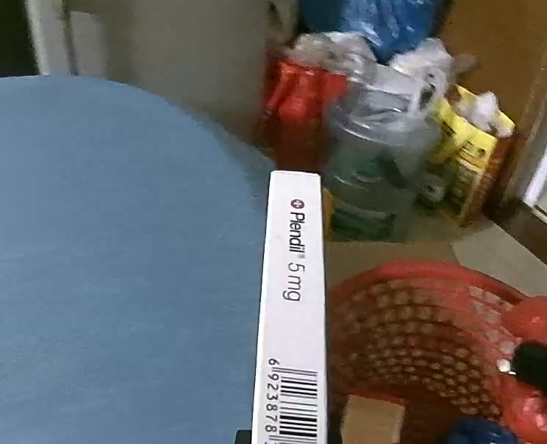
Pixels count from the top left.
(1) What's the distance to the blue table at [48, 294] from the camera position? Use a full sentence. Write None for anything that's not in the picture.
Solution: Along the camera's viewing axis, the blue table at [48, 294] is 0.249 m out.
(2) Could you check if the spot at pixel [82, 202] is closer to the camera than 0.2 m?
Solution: no
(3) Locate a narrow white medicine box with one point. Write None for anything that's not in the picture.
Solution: [292, 353]
